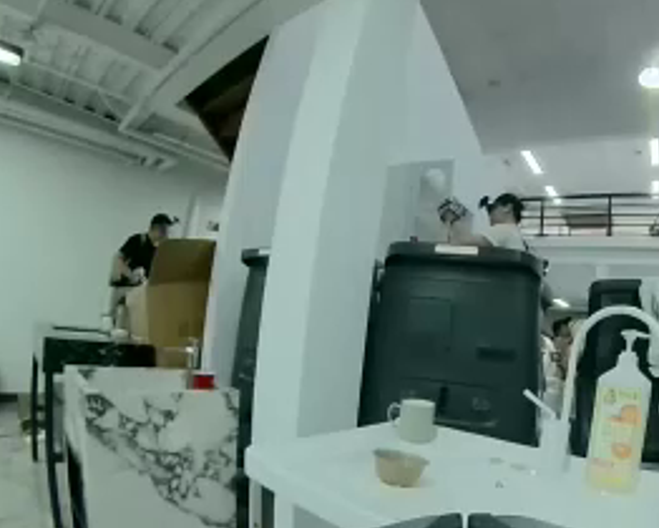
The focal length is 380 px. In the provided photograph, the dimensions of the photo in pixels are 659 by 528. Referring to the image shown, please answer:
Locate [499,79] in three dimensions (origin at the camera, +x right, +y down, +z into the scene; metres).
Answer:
(2.278, -2.808, 5.036)

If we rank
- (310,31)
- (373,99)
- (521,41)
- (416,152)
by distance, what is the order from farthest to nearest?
(521,41) > (416,152) > (310,31) > (373,99)

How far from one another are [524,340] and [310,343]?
64.3 centimetres

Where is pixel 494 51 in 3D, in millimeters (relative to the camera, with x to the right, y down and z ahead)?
(2049, -3039, 4713)

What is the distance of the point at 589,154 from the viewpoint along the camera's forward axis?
5229 mm

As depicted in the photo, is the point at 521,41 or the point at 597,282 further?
the point at 521,41

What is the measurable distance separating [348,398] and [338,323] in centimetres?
24.4

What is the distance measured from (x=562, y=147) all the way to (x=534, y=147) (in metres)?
0.496

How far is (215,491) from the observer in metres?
1.165

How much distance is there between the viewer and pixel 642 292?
875 mm

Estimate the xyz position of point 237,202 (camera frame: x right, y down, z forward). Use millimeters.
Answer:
(-492, -330, 2143)

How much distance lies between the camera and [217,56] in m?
2.739

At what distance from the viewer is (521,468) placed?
2.102 ft

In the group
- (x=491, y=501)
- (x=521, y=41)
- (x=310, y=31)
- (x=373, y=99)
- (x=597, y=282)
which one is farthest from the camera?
(x=521, y=41)

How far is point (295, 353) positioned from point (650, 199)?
646.6 cm

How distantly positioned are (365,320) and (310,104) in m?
0.728

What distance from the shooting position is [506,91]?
527.3cm

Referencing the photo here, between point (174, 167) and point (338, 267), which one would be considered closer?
point (338, 267)

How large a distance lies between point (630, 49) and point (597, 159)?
74.83 inches

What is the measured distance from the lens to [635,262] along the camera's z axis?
14.670 feet

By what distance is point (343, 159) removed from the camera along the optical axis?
115.9 centimetres

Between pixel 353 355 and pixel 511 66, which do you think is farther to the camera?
pixel 511 66

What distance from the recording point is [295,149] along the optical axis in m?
1.271
